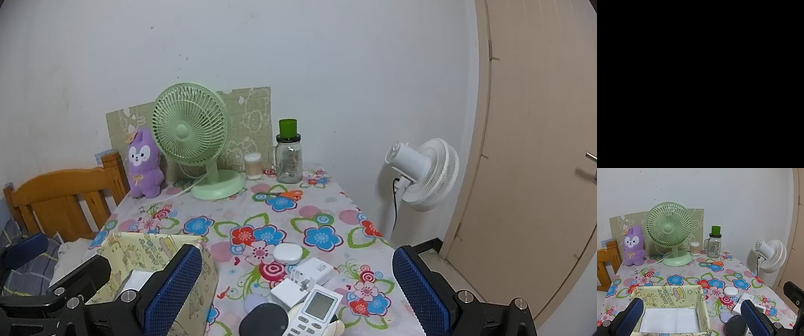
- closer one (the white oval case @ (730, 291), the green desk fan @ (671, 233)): The white oval case
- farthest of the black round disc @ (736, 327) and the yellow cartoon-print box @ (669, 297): The yellow cartoon-print box
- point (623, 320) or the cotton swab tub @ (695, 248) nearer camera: Point (623, 320)
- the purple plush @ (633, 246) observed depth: 55.8 cm
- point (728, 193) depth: 72.1 cm
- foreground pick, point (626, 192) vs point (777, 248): Point (626, 192)
